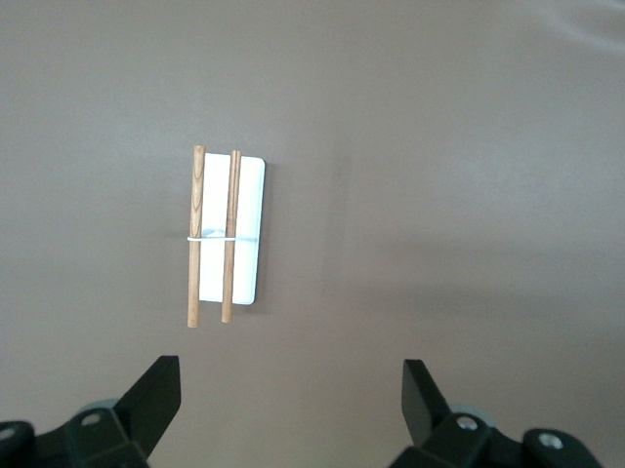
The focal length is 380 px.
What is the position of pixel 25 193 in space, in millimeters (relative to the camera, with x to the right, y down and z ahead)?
(-475, -73, 615)

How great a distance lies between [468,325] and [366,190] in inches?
11.20

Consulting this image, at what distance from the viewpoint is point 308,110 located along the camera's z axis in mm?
600

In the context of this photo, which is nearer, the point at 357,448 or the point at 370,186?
the point at 370,186

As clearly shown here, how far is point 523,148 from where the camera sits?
604 mm

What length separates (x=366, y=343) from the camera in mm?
639

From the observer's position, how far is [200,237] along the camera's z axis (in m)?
0.496

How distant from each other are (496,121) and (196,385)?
2.178 feet

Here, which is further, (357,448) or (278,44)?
(357,448)

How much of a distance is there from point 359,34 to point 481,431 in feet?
2.009

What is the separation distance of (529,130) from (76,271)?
2.551 feet

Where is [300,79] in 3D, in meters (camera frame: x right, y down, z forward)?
(-0.024, -0.251, 0.595)

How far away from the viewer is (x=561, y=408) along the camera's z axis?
0.648 m

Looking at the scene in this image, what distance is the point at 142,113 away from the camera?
602 mm

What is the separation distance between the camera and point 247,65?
59.3 centimetres

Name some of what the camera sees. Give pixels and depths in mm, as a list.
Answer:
- rack (230, 234): 520 mm

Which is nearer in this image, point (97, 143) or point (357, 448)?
point (97, 143)

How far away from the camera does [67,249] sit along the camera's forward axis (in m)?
0.625
